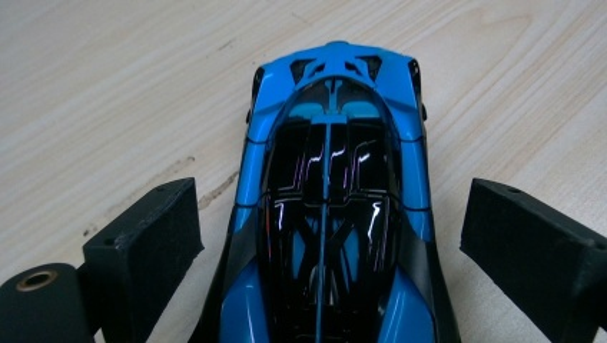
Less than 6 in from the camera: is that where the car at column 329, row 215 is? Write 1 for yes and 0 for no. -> 1
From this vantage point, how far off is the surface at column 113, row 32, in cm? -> 21.2 cm or so.
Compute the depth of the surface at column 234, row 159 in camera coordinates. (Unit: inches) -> I'd estimate 5.6 in.
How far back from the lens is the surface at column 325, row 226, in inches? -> 2.9 in.
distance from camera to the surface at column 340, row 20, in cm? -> 18.0 cm or so.
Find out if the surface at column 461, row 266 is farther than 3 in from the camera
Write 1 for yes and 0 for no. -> 1
